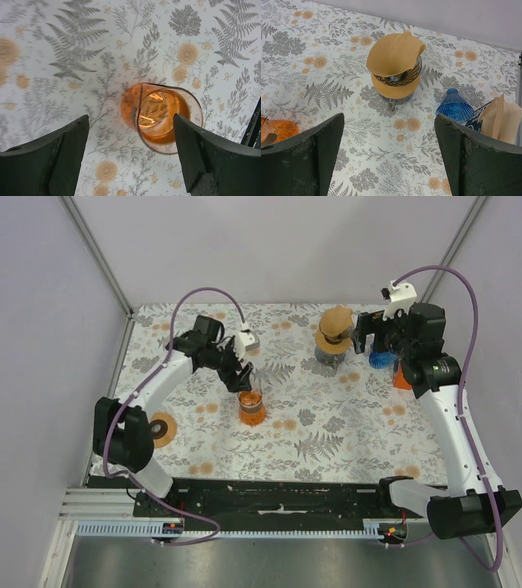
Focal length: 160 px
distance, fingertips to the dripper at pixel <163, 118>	16.1 cm.
